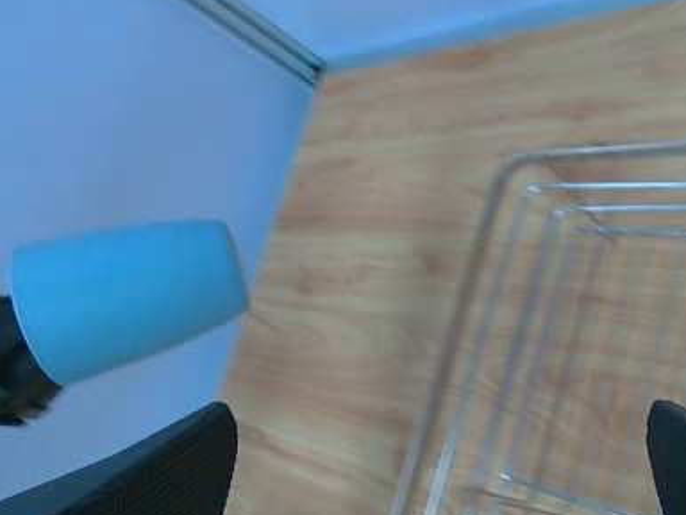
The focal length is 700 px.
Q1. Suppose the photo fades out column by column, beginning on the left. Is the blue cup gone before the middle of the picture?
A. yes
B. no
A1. A

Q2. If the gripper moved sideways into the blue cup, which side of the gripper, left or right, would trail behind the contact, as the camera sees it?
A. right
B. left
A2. A

